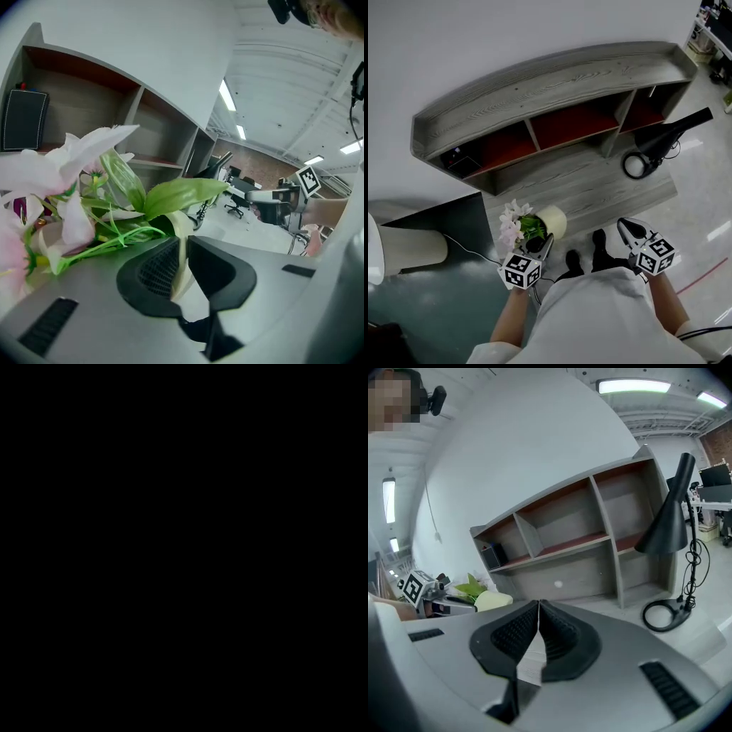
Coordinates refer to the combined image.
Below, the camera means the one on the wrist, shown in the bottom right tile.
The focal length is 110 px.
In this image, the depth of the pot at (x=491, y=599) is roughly 0.231 meters.
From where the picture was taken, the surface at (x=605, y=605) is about 0.470 meters away.
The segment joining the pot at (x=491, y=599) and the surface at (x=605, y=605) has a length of 0.503 meters.
